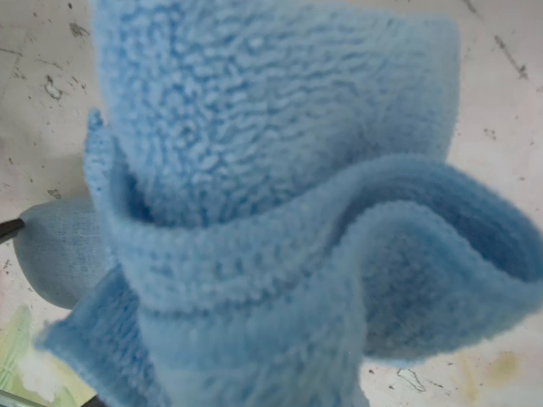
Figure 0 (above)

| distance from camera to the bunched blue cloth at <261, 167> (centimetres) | 5.6 |
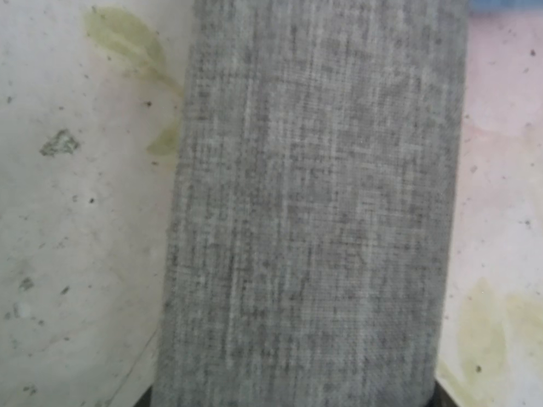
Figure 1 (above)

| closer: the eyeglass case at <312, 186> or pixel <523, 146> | eyeglass case at <312, 186> |
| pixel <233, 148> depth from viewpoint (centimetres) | 6.8 |
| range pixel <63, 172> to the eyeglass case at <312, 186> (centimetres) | 7.3 |
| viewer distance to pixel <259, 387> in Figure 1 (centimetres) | 6.9 |
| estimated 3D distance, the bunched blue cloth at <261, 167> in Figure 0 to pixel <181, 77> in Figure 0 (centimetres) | 1.7 |
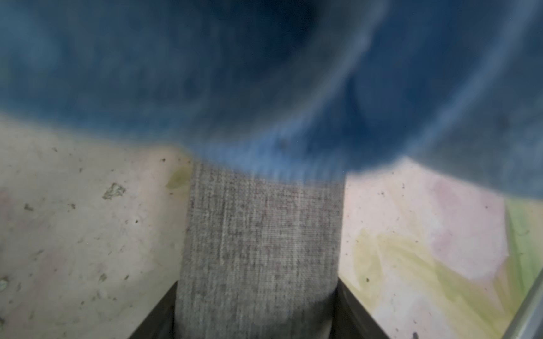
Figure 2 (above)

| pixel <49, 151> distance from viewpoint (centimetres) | 8.8 |
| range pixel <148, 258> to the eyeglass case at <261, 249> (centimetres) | 5.9 |
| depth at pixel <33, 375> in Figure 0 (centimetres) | 32.6 |
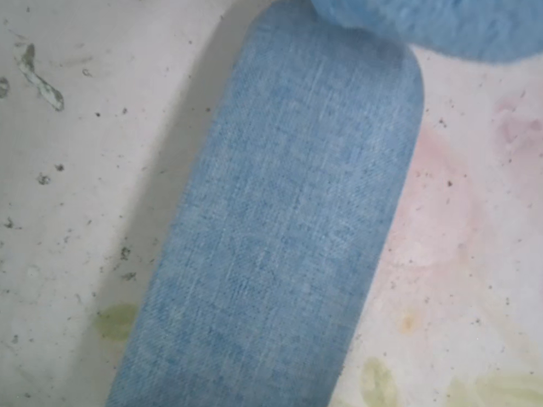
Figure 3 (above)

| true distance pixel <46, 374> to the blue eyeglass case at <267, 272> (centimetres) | 8.7 |
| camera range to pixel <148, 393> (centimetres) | 9.5 |
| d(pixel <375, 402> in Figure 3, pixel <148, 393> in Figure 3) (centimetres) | 8.8 |
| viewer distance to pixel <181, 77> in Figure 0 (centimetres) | 5.1 |
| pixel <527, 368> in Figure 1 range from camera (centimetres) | 11.2 |
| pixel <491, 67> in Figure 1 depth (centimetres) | 11.6 |
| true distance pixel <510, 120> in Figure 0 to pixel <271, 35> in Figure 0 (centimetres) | 14.3 |
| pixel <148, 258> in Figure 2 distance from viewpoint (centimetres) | 9.3 |
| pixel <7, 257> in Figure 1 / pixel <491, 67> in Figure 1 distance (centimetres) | 15.2 |
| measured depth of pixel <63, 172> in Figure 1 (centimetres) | 10.3 |
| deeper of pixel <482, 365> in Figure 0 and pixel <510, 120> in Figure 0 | pixel <482, 365> in Figure 0 |
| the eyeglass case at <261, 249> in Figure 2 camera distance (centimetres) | 7.1 |
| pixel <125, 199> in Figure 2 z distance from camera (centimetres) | 9.4 |
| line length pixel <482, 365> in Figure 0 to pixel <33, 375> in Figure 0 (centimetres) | 33.7 |
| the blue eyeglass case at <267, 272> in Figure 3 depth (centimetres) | 10.0 |
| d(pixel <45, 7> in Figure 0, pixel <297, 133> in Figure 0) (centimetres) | 19.4 |
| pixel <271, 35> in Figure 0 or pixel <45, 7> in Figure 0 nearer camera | pixel <271, 35> in Figure 0 |
